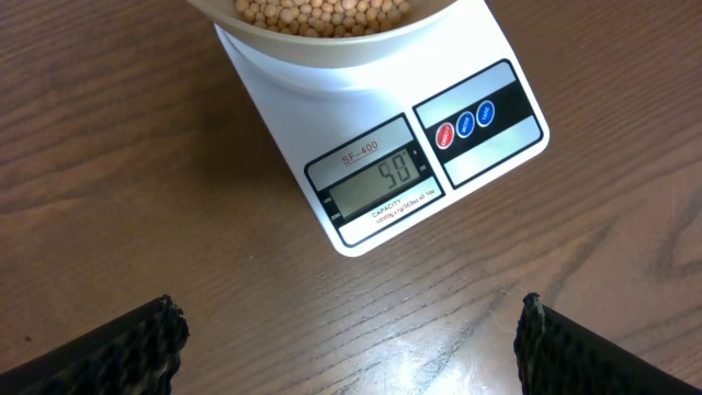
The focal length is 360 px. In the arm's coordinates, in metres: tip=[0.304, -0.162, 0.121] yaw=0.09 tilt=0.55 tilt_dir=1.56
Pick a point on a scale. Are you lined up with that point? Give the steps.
Scale: at (400, 130)
Going straight down, the gripper lands at: (339, 272)
Offset right in the image ≈ 0.036 m
Offset up in the image ≈ 0.086 m
Image right, in the arm's axes = (cos(yaw), sin(yaw)) = (cos(0.09), sin(0.09)) = (0.996, 0.090)
Image up, in the arm's axes = (-sin(yaw), cos(yaw)) = (-0.090, 0.996)
Move = offset right × image right + offset up × image up = 0.036 × (0.996, 0.090) + 0.086 × (-0.090, 0.996) = (0.028, 0.089) m
Target = tip + move = (0.304, -0.162) + (0.028, 0.089) = (0.332, -0.073) m
Distance to move = √(0.028² + 0.089²) = 0.093 m
Lined up (within 0.02 m)? 0.093 ≥ 0.02, so no
